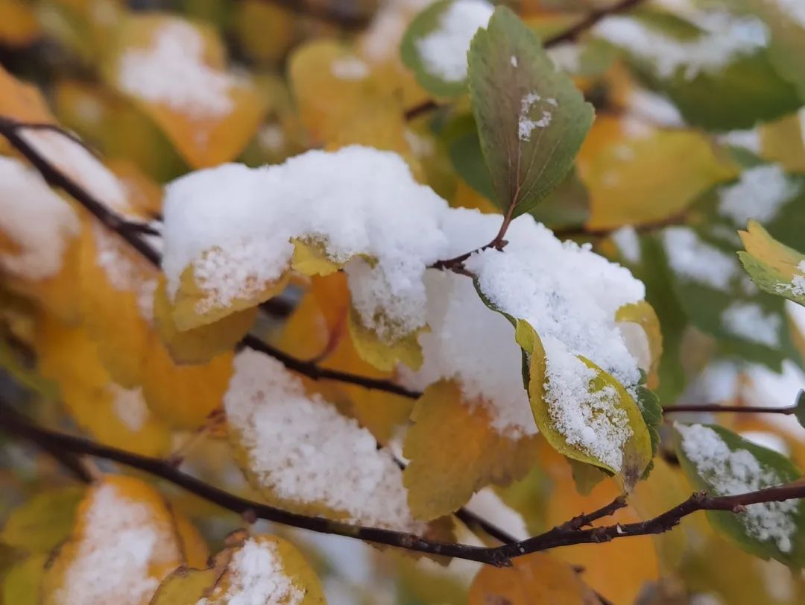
Estimate the camera's range to the yellow leaf at (597, 384).
(A) 16.0 centimeters (B) 31.4 centimeters
Answer:
(A)
How wide is the yellowish-green leaf at (457, 452) from the gripper's point of view?
Answer:
2.5 centimeters
3.1 centimeters: is the white snow patch at (312, 447) wider than that?
(A) No (B) Yes
Answer:
(A)
The green leaf at (523, 113) width?
(A) 2.1 centimeters (B) 4.1 centimeters
Answer:
(A)
Quick question, how long is the white snow patch at (312, 447)?
(A) 3.3 centimeters (B) 4.7 centimeters
Answer:
(B)
length the green leaf at (523, 113) please
(A) 10.7 centimeters (B) 6.1 centimeters (C) 3.5 centimeters (D) 2.0 centimeters
Answer:
(C)
